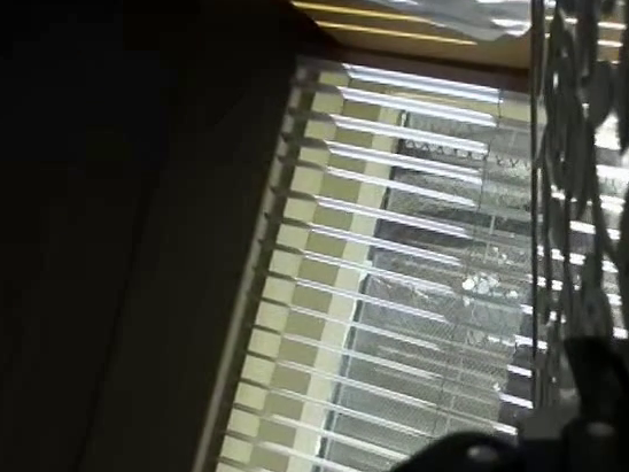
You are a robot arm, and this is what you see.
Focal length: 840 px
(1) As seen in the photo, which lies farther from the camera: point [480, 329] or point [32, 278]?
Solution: The more distant is point [32, 278].
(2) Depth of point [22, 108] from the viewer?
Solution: 862 mm.
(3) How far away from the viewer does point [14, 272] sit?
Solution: Approximately 834 mm.
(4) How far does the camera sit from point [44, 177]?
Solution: Point [44, 177] sits about 836 mm away.
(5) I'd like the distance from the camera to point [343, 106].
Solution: Estimated at 687 mm.
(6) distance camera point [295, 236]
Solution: Around 698 mm.
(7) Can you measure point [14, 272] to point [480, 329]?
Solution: Best guess: 450 mm.
